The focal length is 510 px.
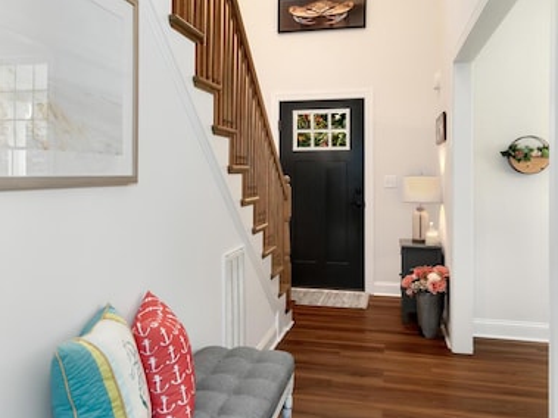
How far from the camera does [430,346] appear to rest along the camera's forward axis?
3.84 meters

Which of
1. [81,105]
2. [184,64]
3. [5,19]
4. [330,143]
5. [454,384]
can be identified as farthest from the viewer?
[330,143]

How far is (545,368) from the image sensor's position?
11.4 feet

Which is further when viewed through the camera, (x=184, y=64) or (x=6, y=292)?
(x=184, y=64)

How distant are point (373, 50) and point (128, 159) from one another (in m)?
4.01

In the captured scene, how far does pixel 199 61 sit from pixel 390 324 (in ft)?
9.53

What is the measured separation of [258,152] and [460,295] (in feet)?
5.65

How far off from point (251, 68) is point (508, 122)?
2069mm

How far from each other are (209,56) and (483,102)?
94.6 inches

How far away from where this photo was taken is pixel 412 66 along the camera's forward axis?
199 inches

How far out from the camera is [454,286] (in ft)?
12.1

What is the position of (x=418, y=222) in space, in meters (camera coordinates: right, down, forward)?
(1.24, 0.12, 4.66)

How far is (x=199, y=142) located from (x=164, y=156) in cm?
36

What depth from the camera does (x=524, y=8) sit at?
148 inches

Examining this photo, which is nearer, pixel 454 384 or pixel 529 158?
pixel 454 384

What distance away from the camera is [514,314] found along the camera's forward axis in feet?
13.2

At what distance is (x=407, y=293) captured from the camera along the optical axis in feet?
13.9

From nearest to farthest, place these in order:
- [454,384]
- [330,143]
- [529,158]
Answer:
[454,384]
[529,158]
[330,143]

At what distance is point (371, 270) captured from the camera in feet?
17.5

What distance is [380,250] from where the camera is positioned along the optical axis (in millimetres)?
5296

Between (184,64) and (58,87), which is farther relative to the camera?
(184,64)

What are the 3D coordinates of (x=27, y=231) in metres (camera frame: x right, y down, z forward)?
(-0.62, 0.06, 1.25)

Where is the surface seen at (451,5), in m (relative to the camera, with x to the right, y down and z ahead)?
(1.30, -1.55, 3.85)
